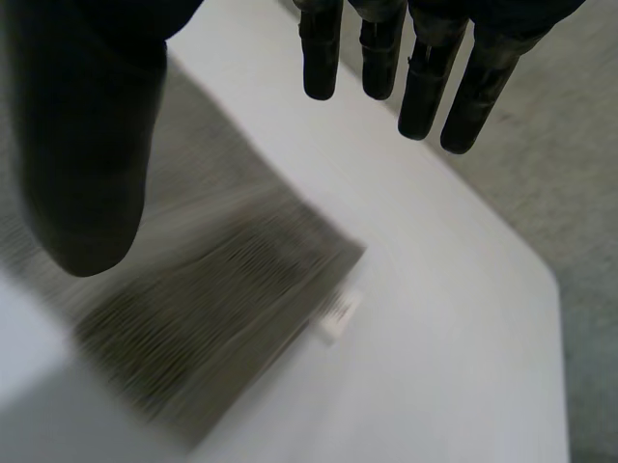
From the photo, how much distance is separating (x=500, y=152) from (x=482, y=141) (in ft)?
0.10

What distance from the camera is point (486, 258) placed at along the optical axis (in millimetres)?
486

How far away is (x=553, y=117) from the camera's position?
0.52 metres

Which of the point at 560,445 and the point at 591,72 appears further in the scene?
the point at 591,72

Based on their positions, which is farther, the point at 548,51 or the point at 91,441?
the point at 548,51

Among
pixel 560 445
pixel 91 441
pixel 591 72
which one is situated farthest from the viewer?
pixel 591 72

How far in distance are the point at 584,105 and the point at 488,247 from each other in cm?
22.5

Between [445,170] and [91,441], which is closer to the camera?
[91,441]

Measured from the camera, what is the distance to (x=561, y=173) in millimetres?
539

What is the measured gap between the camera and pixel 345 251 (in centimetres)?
35.0

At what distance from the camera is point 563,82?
497 mm

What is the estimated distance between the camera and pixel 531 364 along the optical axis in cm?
40.0

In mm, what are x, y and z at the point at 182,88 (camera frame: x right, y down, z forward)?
(-121, -137, 371)

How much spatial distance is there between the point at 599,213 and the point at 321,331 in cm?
49.1

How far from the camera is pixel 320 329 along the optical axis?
0.28 metres

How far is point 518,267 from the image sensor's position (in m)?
0.53

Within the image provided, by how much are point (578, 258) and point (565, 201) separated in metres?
0.09

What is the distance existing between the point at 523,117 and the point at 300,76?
320 mm

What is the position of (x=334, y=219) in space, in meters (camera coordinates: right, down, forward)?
(0.028, -0.009, 0.371)

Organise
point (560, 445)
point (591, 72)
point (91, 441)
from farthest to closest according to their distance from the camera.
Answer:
point (591, 72)
point (560, 445)
point (91, 441)

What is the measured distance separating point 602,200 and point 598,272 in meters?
0.12

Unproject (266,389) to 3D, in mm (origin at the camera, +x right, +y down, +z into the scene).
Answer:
(-24, 98, 230)

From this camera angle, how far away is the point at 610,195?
0.52m
